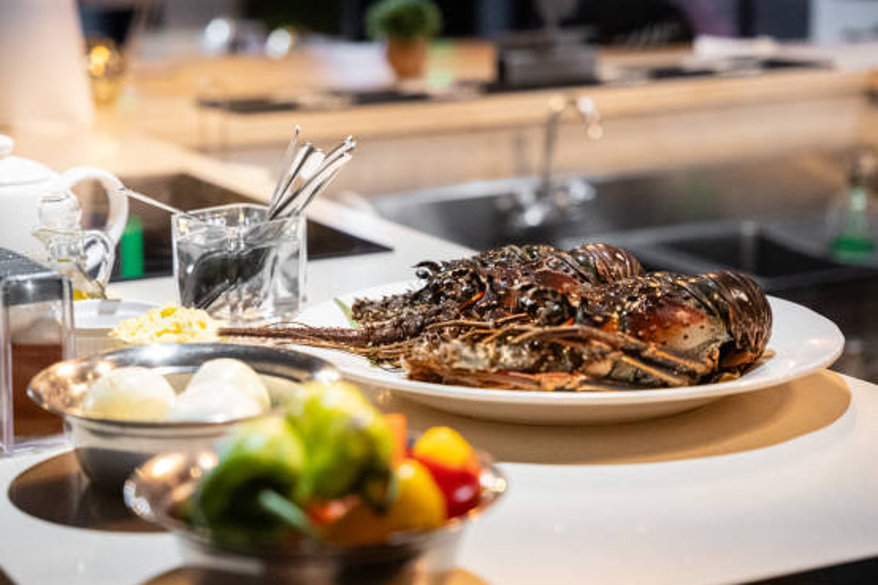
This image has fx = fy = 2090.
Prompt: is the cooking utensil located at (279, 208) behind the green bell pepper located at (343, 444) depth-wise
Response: yes

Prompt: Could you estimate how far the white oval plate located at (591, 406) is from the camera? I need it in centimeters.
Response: around 142.7 centimeters

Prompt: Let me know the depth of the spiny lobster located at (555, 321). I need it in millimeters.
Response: around 1505 millimeters

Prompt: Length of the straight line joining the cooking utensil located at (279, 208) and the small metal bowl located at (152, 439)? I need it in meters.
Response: around 0.448 meters

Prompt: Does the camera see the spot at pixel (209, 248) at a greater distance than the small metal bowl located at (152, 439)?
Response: yes

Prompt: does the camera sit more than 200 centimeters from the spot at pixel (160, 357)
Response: no

